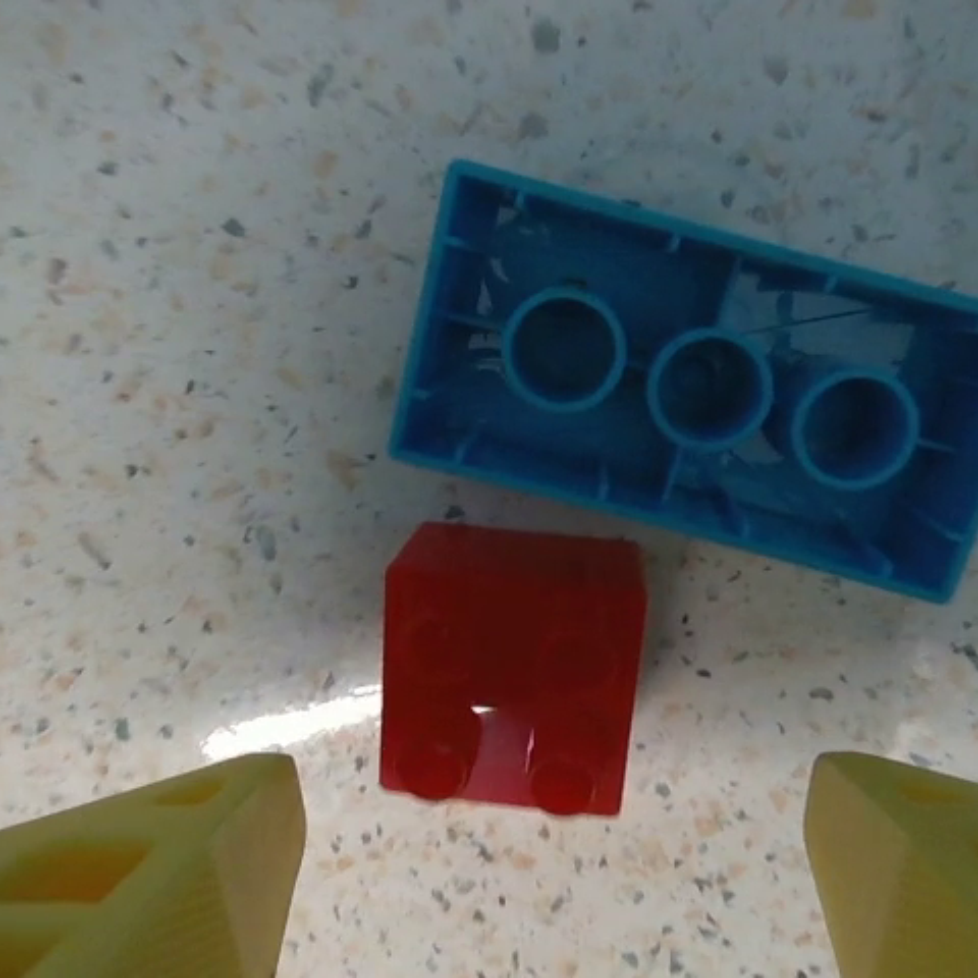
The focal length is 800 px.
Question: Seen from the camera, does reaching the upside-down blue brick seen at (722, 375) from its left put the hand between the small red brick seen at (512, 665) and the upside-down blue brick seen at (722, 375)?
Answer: yes

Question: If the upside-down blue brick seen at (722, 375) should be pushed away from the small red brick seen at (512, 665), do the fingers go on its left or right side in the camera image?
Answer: left

